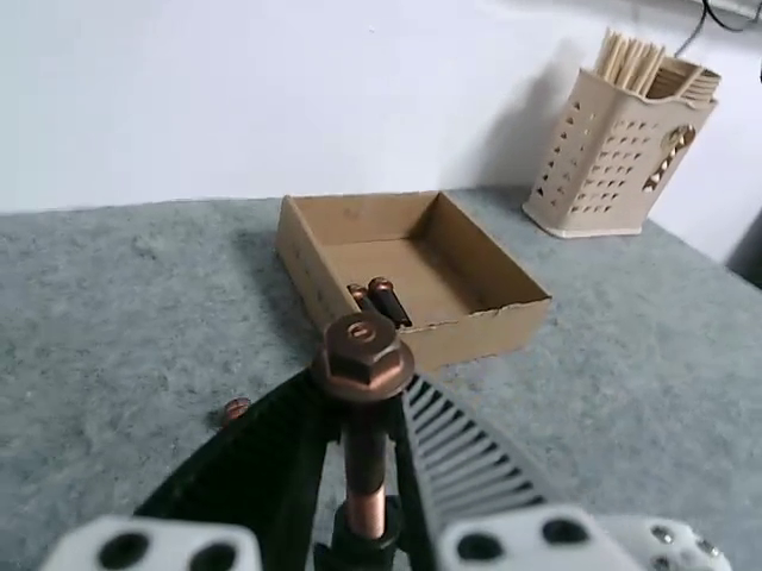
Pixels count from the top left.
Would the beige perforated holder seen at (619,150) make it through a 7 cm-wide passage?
no

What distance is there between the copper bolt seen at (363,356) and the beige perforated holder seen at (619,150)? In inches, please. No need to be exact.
approx. 22 in

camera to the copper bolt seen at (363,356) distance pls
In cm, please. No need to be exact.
approx. 11 cm

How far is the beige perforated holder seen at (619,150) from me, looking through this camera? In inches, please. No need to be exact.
approx. 22 in

